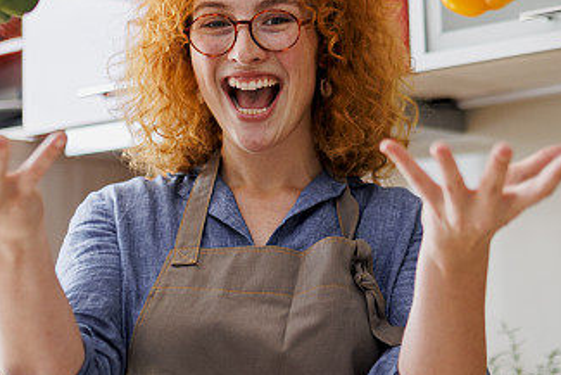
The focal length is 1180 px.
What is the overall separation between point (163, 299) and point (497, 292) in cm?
96

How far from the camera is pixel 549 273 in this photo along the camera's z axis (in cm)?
194

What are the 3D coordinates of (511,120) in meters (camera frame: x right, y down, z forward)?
(0.39, -0.11, 1.97)

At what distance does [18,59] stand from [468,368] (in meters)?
1.66

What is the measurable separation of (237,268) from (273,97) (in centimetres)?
17

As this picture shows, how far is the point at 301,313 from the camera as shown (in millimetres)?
1154

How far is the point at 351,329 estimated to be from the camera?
3.75ft

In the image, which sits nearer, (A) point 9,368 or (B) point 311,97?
(A) point 9,368

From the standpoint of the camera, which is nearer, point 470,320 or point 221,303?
point 470,320

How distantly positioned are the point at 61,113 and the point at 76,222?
3.06 feet

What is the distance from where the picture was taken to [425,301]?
952 millimetres

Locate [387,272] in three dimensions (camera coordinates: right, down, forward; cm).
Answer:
(11, 9, 121)

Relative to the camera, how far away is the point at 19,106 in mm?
2334

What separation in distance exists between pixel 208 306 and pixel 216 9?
30 centimetres

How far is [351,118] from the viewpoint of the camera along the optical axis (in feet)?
4.10

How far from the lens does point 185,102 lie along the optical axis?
1.28 meters

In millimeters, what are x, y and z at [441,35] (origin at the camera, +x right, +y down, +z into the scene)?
(227, -214, 1658)

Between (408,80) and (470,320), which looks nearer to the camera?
(470,320)

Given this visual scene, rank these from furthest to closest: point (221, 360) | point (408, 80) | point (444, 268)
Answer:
point (408, 80) → point (221, 360) → point (444, 268)

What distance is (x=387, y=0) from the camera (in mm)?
1366

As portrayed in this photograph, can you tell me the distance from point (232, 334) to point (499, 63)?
2.19 ft

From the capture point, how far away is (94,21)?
2.10 m

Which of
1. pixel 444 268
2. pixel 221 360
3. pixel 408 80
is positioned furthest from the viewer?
pixel 408 80
